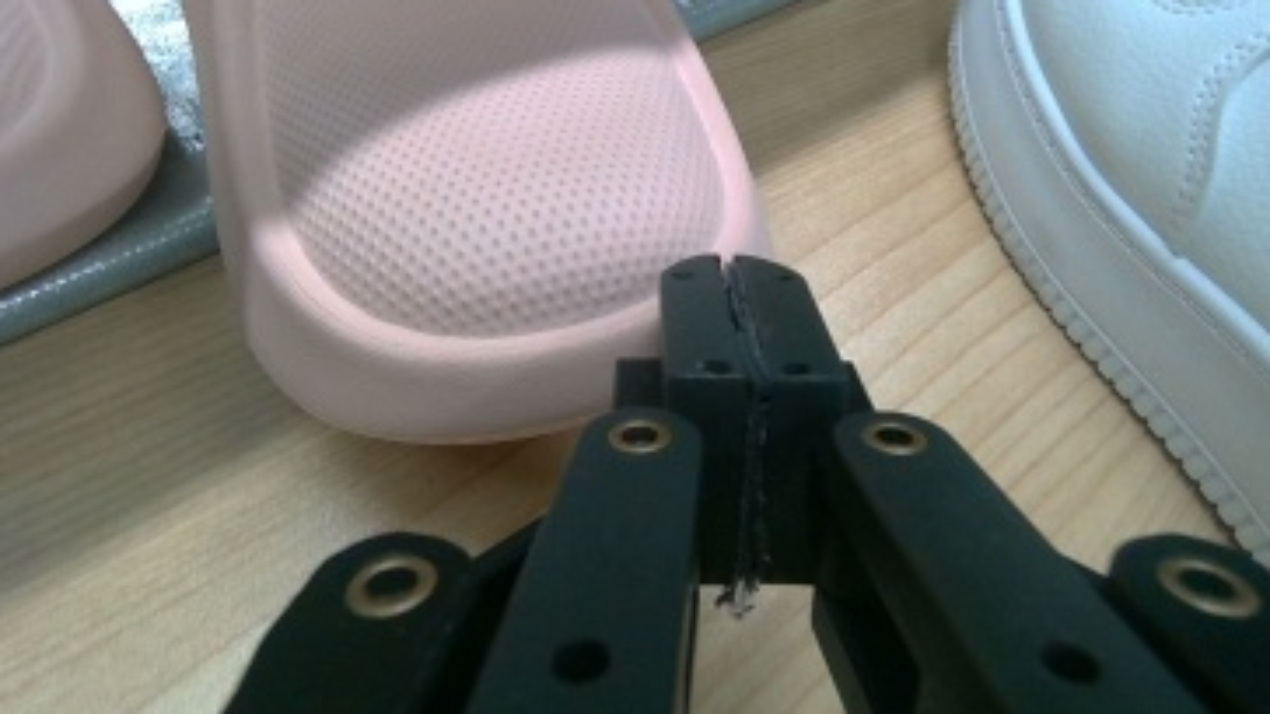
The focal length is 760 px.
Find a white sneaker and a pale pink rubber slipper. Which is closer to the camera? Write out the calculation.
White sneaker: pixel (1187, 43), depth ≈ 14.9 cm
Pale pink rubber slipper: pixel (477, 162), depth ≈ 9.9 cm
Compare the depths: 9.9 < 14.9
Answer: pale pink rubber slipper
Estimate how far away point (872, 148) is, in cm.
19.6
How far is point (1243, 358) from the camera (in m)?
0.138
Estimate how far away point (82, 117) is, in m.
0.125
